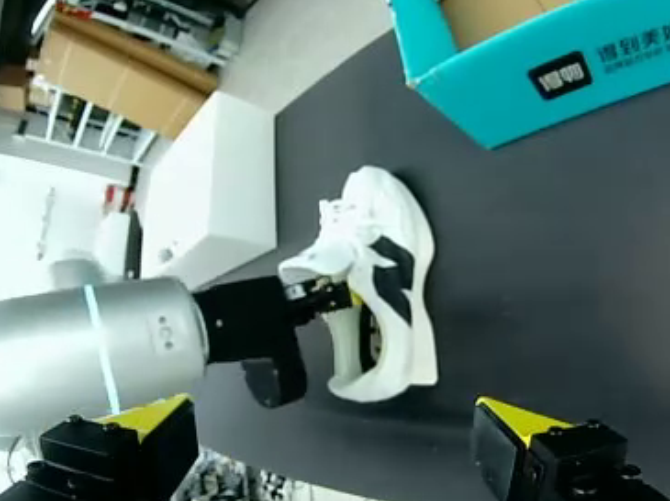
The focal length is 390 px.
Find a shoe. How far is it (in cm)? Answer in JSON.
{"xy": [373, 246], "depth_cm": 43.4}
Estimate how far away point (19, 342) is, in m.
0.181
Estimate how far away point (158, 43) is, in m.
2.974
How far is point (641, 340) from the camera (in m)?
0.270
